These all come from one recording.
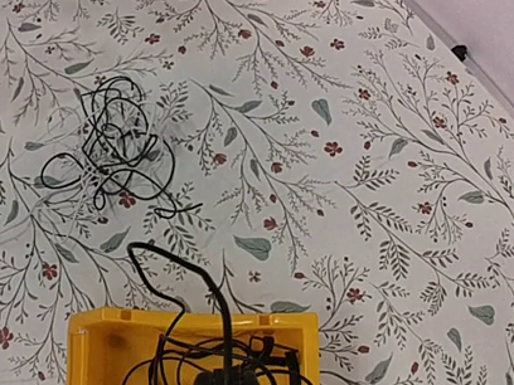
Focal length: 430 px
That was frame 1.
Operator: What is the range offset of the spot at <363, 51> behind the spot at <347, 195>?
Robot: 7.6 cm
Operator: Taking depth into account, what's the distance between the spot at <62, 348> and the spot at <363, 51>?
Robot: 43.7 cm
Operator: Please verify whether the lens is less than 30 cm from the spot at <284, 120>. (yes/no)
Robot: no
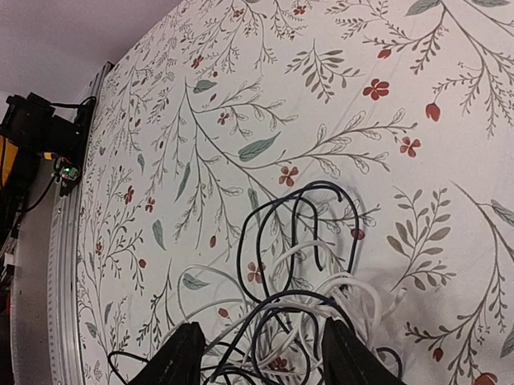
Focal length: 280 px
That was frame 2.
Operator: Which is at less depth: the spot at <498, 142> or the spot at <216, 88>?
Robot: the spot at <498, 142>
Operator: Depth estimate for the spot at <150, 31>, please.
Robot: 43.2 cm
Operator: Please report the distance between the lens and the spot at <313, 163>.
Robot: 16.7 cm
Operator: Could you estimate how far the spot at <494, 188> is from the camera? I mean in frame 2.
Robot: 10.4 cm
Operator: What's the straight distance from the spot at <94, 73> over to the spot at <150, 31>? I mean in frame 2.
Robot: 22.1 cm
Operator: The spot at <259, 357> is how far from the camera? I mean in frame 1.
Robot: 28.9 cm
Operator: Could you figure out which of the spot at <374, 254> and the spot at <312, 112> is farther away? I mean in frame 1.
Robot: the spot at <312, 112>
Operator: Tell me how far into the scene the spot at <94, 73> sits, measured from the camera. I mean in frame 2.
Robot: 54.7 cm
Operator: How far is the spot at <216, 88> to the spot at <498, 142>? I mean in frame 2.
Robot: 22.7 cm
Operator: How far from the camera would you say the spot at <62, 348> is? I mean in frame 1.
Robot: 31.6 cm
